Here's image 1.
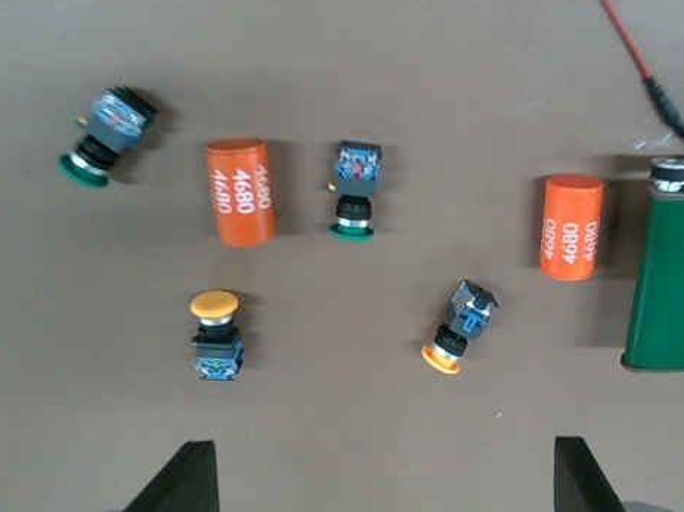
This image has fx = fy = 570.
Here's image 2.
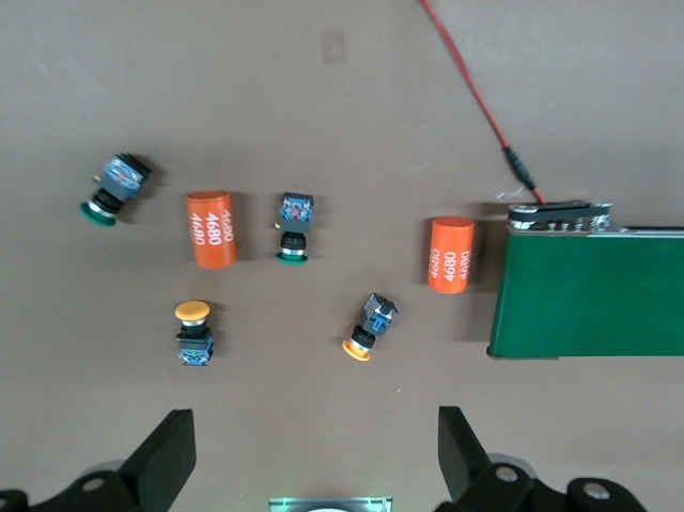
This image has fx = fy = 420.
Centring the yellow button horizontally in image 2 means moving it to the right.
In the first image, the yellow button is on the left.
